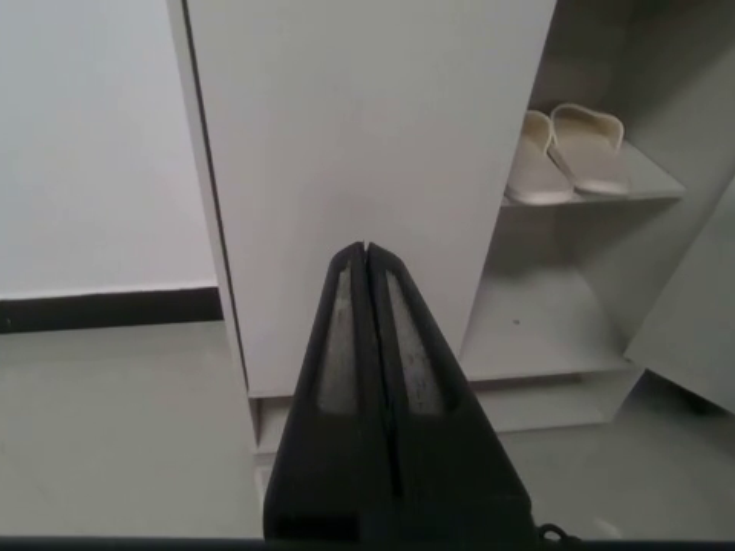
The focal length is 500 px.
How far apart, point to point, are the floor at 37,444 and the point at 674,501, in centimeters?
80.1 cm

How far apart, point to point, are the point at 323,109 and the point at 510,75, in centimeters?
12.8 cm

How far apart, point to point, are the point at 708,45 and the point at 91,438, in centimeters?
80.7 cm

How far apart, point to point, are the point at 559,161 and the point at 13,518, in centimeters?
72.8 cm

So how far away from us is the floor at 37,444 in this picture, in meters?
0.608 m

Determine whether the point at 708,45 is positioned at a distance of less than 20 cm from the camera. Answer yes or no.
no

